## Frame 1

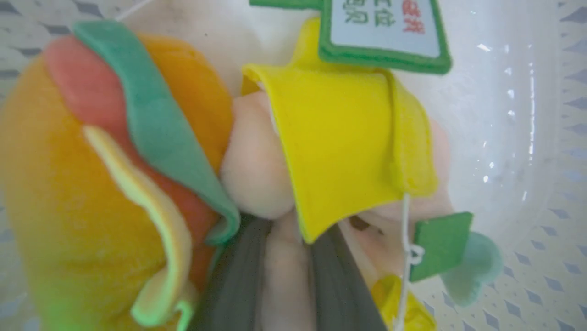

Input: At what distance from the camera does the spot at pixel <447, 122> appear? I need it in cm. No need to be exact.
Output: 11
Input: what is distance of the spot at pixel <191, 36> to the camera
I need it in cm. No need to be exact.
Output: 9
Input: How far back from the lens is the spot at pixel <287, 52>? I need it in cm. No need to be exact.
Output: 10
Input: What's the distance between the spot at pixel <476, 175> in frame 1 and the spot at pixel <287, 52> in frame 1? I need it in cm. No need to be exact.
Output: 12
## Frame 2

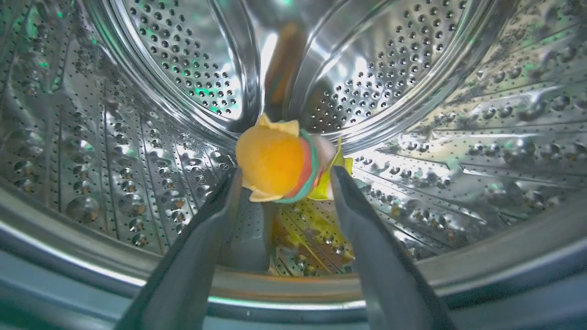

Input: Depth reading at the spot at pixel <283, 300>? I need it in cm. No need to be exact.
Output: 13
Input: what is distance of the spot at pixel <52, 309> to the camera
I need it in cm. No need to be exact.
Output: 11
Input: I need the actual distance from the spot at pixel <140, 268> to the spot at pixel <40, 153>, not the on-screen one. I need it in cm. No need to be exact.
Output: 9
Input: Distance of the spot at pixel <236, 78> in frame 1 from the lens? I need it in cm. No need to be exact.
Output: 10
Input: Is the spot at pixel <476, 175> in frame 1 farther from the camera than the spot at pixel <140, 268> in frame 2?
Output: No
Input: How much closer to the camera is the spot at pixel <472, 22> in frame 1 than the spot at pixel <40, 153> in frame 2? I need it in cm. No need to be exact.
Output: 4
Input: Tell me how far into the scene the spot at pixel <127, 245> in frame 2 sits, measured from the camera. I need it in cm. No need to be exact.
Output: 15
